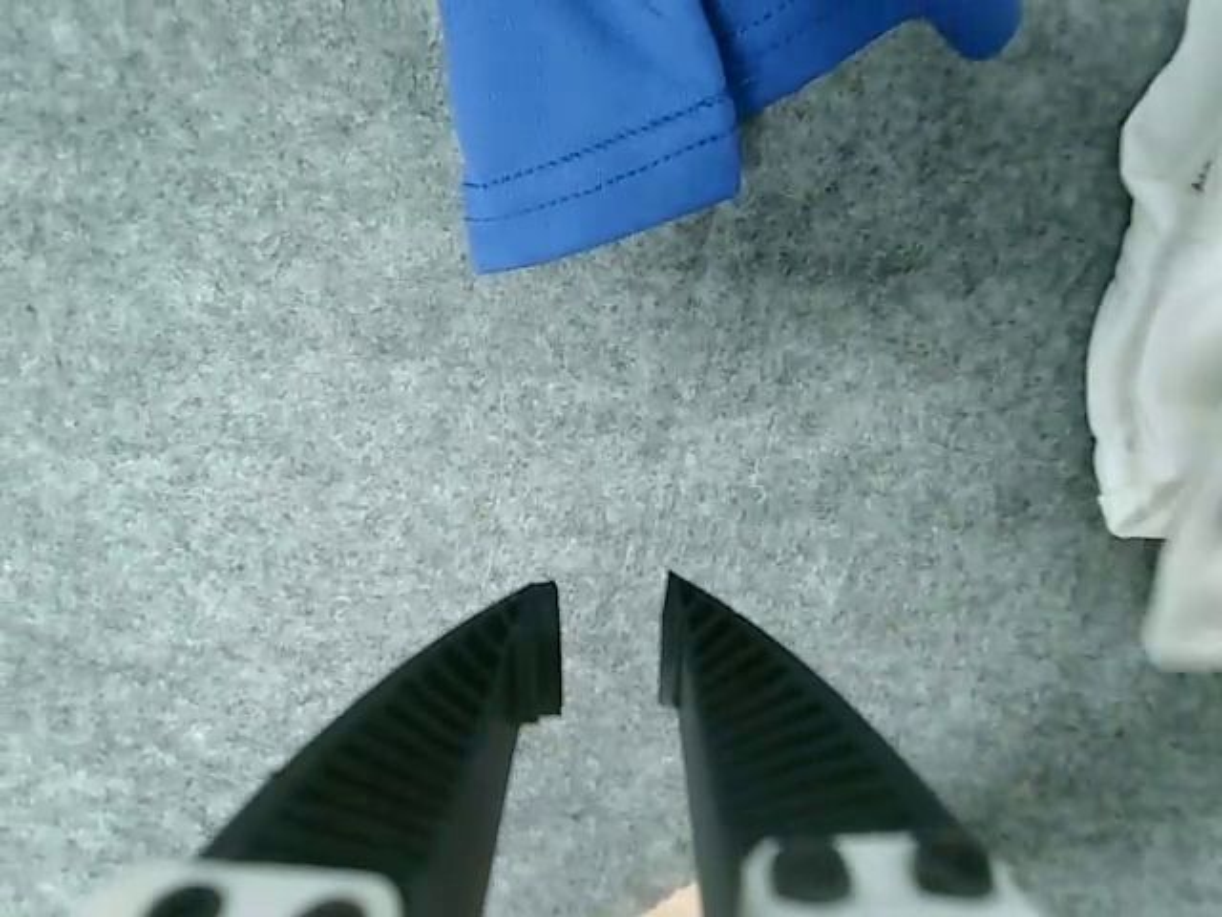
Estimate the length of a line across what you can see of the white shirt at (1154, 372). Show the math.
Actual size ≈ 13.5 cm
Edges: (1154, 81), (1154, 663)
Apparent size = 663 - 81 = 582 px
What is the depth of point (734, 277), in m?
0.187
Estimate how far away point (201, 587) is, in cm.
21.3
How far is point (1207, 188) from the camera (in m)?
0.163
